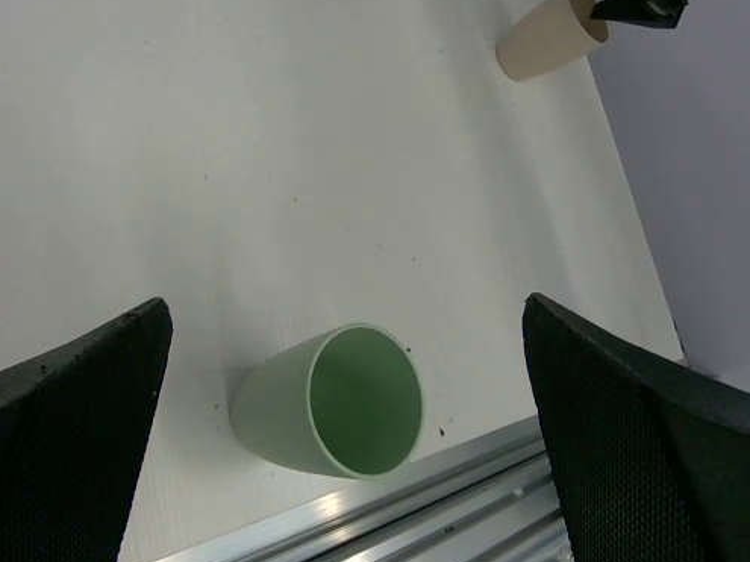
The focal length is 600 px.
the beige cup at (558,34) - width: 0.067 m
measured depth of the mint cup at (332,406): 0.368 m
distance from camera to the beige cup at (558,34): 0.624 m
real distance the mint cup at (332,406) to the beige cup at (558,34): 0.470 m
